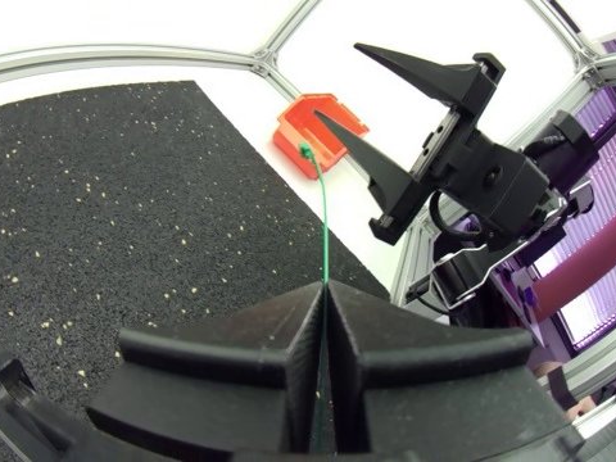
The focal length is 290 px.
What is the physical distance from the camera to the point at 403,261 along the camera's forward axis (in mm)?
631

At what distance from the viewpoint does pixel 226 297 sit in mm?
307

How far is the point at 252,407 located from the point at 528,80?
89.2cm

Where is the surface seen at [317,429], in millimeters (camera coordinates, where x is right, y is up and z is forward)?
(7, -219, 266)

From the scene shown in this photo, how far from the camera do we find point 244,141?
50.9cm

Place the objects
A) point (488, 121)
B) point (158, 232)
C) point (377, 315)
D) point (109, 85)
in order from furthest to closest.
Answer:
point (488, 121) → point (109, 85) → point (158, 232) → point (377, 315)

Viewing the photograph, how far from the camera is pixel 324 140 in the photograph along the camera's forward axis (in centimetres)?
73.8

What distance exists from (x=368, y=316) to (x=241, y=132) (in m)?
0.55

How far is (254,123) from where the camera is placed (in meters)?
0.60

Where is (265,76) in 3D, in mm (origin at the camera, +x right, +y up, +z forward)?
(-141, 481, 814)

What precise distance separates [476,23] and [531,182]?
74.5 centimetres

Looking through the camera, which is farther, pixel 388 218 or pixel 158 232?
pixel 158 232

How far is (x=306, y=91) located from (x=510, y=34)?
64.3 centimetres

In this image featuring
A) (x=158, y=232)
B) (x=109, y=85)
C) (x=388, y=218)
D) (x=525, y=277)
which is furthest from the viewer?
(x=525, y=277)

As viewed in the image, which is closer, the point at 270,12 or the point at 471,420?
the point at 471,420

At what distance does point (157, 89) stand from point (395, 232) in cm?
47.3

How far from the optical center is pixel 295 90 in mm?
813

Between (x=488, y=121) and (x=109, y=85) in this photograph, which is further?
(x=488, y=121)

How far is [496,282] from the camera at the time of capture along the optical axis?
1285mm

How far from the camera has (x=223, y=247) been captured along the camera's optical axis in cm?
34.6

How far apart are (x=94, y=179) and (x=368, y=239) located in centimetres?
52.2

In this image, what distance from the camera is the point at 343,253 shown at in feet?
1.64

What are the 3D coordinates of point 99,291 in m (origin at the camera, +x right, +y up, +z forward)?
(-0.190, -0.059, 0.212)
